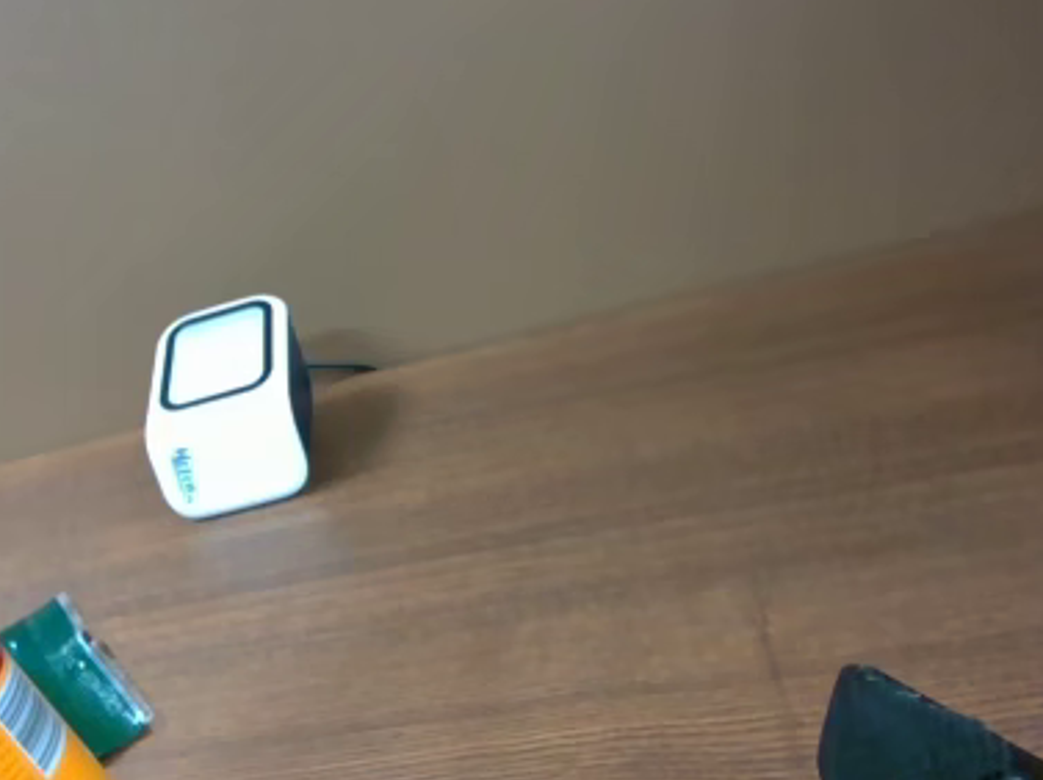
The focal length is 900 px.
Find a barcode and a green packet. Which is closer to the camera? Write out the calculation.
Barcode: pixel (26, 715), depth ≈ 25.0 cm
Green packet: pixel (62, 656), depth ≈ 43.3 cm
Comparison: 25.0 < 43.3
Closer: barcode
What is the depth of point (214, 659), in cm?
41.2
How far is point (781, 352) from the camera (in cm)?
49.9
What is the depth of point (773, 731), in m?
0.291
